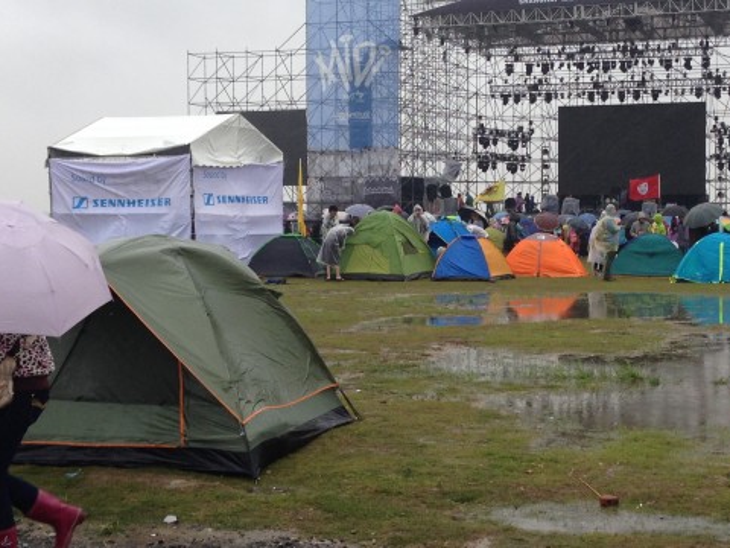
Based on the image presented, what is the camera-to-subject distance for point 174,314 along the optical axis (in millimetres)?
7362

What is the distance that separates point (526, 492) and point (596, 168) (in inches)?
1394

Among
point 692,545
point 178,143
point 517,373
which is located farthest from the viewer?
point 178,143

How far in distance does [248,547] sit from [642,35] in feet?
129

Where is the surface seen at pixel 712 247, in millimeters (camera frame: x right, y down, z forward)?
(6683, -513, 22480)

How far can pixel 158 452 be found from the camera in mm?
7187

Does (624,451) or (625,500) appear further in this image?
(624,451)

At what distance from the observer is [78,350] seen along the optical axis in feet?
24.9

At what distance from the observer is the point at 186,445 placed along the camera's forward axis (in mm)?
7116

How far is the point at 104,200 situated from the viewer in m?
23.0

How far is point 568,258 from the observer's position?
82.1ft

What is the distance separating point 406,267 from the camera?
2386 cm

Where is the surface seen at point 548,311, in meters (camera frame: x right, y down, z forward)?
(2.64, 0.54, 17.04)

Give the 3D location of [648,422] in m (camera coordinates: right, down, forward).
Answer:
(2.03, 1.06, 8.39)

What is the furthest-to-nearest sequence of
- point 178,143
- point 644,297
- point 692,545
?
point 178,143 > point 644,297 > point 692,545

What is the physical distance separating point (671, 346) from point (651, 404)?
3754 millimetres

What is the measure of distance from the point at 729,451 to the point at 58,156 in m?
18.3

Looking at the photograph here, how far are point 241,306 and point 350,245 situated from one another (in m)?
16.5

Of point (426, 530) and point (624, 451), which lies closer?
point (426, 530)

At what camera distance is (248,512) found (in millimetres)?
6246

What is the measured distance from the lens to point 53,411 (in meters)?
7.51

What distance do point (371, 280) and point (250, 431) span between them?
1677 centimetres
